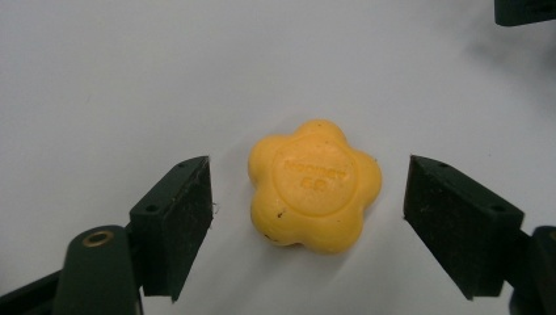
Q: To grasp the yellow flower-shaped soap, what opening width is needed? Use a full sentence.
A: The span of the yellow flower-shaped soap from edge to edge is 2.4 in.
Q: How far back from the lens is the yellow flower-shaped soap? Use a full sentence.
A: The yellow flower-shaped soap appears at a camera distance of 5.0 in.
